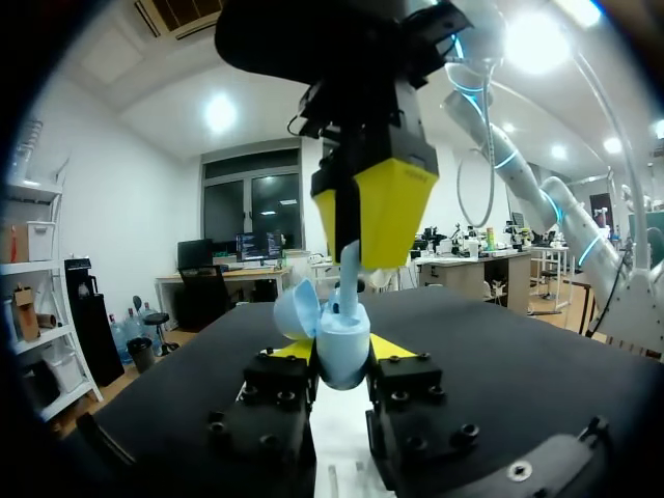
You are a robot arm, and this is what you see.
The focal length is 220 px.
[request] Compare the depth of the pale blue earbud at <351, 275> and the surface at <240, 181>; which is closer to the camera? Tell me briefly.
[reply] Pretty sure it's the pale blue earbud at <351, 275>.
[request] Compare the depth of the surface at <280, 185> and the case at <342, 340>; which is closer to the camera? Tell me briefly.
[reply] Pretty sure it's the case at <342, 340>.
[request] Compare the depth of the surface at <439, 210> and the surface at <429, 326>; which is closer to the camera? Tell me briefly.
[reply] Pretty sure it's the surface at <429, 326>.
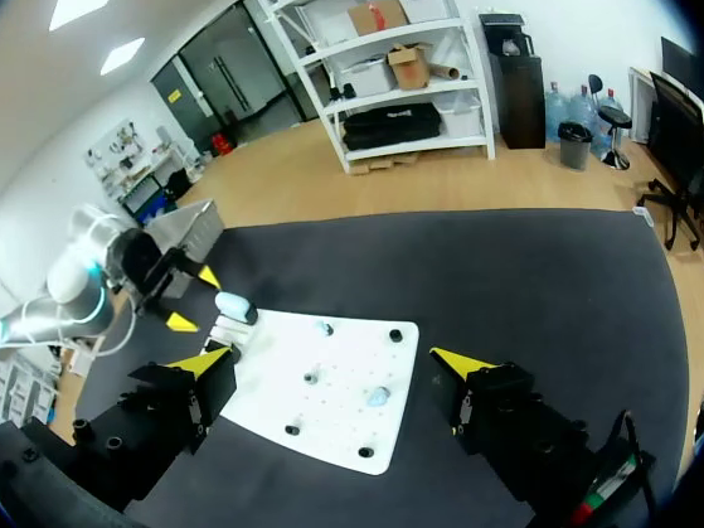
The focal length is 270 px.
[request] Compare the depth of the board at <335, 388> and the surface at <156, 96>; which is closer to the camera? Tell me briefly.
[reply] Pretty sure it's the board at <335, 388>.
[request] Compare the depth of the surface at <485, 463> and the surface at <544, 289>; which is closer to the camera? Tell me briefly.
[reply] Pretty sure it's the surface at <485, 463>.
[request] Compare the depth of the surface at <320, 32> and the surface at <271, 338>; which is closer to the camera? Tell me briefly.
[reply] Pretty sure it's the surface at <271, 338>.
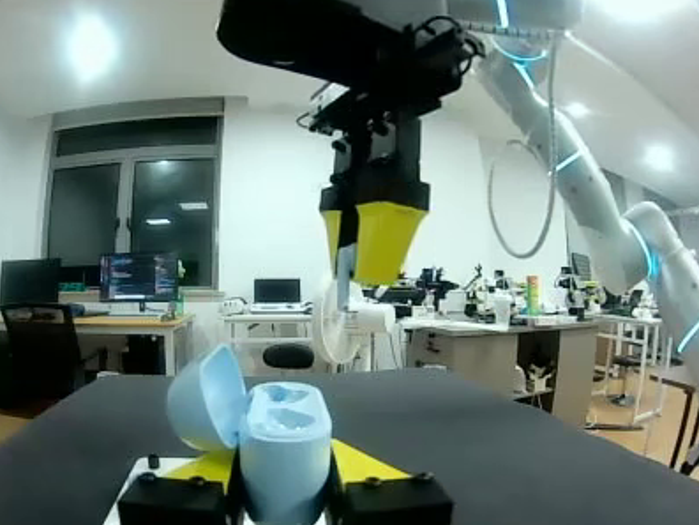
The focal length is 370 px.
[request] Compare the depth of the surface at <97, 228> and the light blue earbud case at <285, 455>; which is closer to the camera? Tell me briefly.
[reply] Pretty sure it's the light blue earbud case at <285, 455>.
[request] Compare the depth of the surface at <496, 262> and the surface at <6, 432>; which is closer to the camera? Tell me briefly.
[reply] Pretty sure it's the surface at <6, 432>.
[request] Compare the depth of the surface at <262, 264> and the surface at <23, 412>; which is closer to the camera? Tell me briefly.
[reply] Pretty sure it's the surface at <23, 412>.
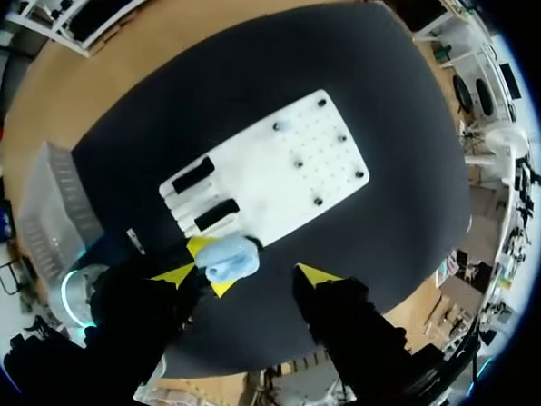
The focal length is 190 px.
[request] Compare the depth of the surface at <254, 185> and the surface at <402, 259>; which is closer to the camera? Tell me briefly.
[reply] Pretty sure it's the surface at <254, 185>.
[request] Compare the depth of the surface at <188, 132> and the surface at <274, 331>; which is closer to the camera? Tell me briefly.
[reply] Pretty sure it's the surface at <188, 132>.
